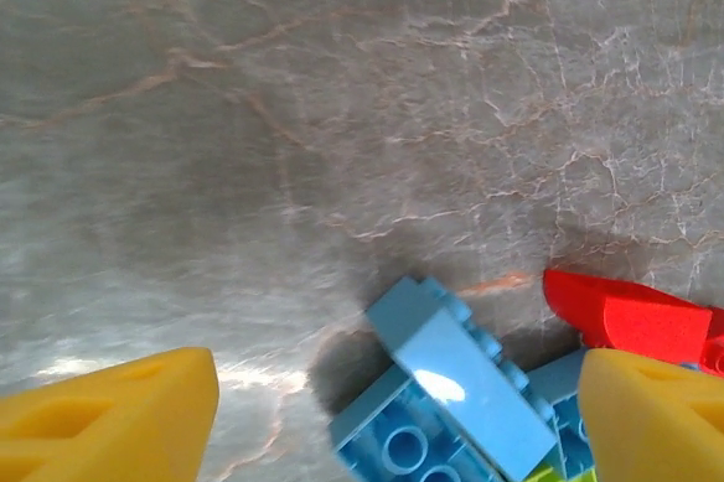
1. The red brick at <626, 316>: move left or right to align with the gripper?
Left
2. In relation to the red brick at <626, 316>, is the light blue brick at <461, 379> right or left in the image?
Left
